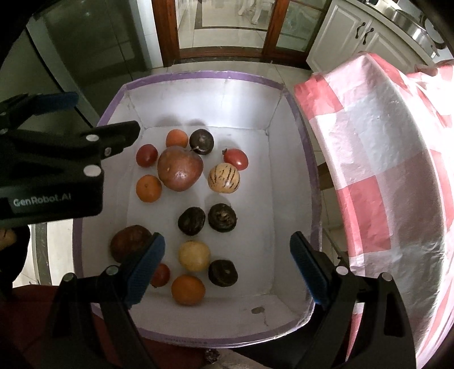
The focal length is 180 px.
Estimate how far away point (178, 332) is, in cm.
14.1
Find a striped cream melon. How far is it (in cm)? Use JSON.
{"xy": [224, 178], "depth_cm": 24.1}
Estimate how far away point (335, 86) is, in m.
0.104
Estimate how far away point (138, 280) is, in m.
0.069
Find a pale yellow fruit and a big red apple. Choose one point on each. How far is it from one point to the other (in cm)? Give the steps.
Pale yellow fruit: at (194, 255), depth ≈ 22.4 cm
Big red apple: at (180, 170), depth ≈ 22.4 cm
Difference in the image plane ≈ 11.6 cm
Depth difference = 22.4 - 22.4 = 0.0 cm
Straight-line distance = √(difference in the image plane² + depth difference²) = √(11.6² + 0.0²) = 11.6 cm
